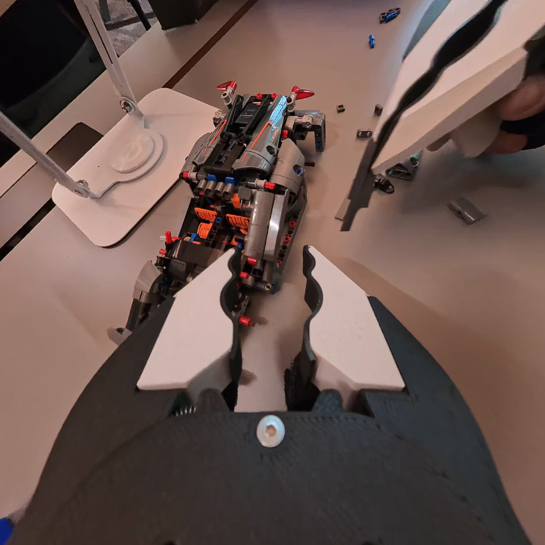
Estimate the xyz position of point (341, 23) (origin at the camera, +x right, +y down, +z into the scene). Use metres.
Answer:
(0.092, -0.333, 0.306)

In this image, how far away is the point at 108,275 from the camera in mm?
249

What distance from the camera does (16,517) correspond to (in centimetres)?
18.5

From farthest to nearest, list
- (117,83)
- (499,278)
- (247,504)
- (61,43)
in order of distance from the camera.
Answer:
(61,43), (117,83), (499,278), (247,504)

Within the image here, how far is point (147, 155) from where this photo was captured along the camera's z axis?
0.284 m

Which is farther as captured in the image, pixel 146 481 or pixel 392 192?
pixel 392 192

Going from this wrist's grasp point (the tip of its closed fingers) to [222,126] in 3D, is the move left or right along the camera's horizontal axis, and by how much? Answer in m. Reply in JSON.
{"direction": "left", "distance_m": 0.045}

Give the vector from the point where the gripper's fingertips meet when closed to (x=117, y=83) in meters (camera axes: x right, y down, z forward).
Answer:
(-0.193, -0.219, 0.132)

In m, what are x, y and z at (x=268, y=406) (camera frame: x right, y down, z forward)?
(-0.003, 0.102, 0.173)

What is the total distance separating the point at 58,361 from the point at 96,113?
374mm

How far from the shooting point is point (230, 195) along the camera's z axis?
18.1 centimetres

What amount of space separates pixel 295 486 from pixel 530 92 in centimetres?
18.0

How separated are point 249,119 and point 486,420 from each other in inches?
10.98

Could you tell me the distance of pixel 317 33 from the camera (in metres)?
0.309

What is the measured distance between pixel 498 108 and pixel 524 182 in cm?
11.5

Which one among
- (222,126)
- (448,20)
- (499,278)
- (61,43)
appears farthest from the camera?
(61,43)

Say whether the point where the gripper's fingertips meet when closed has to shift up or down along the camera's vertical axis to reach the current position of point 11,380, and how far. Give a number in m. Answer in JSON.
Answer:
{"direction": "down", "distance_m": 0.124}

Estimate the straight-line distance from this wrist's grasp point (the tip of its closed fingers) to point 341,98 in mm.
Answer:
227

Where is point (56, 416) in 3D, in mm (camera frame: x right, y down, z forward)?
(-195, 130, 207)

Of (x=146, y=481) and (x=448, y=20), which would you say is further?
(x=448, y=20)

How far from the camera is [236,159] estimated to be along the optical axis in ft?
0.584

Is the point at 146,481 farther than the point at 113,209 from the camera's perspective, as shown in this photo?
No

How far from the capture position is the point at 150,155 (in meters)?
0.286

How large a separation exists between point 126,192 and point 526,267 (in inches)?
15.53

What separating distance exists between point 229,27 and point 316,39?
15.8 centimetres

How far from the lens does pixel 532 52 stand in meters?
0.090

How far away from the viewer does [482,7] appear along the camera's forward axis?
0.108m
